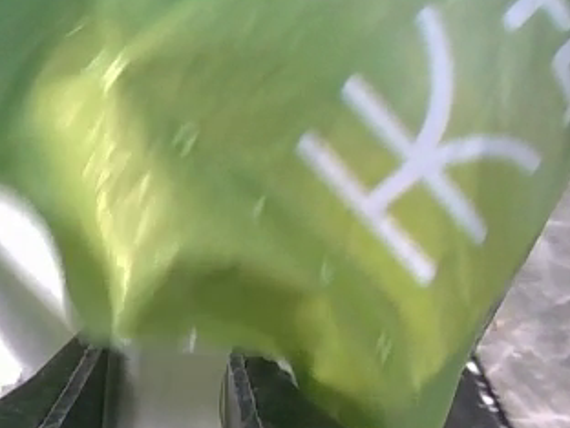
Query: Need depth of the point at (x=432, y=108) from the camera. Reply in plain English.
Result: 0.12 metres or so.
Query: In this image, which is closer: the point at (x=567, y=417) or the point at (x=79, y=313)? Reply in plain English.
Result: The point at (x=79, y=313) is the nearer one.
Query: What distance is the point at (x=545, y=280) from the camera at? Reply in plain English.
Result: Maybe 0.26 metres.
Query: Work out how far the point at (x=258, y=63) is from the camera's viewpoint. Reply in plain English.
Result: I'd say 0.12 metres.
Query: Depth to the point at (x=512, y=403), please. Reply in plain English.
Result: About 0.27 metres from the camera.
